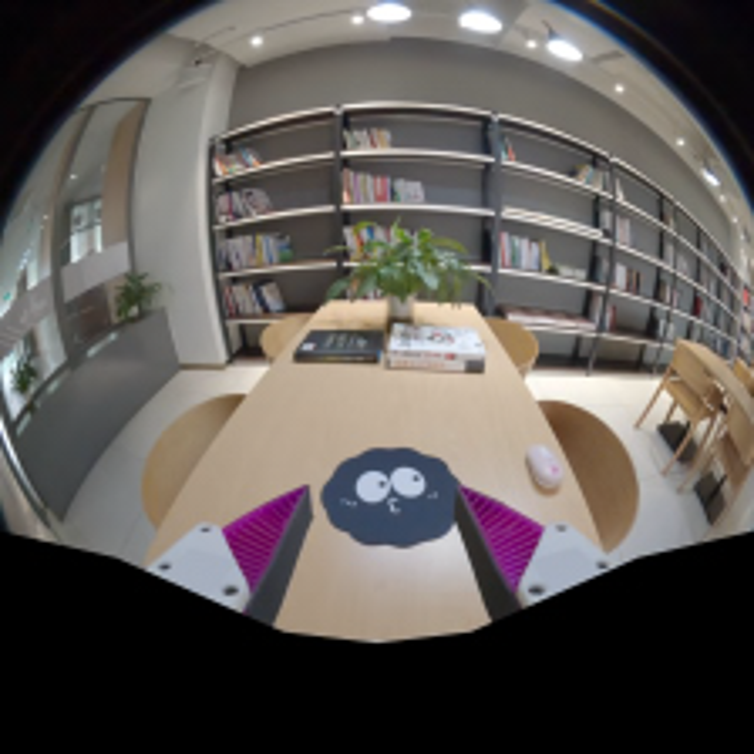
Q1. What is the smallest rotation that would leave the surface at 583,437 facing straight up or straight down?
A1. 75°

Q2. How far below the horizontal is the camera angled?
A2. 30°

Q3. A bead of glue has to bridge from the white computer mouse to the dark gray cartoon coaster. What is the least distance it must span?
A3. 13.9cm

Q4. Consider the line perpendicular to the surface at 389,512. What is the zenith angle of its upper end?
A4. 1°

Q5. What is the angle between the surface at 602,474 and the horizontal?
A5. 76°

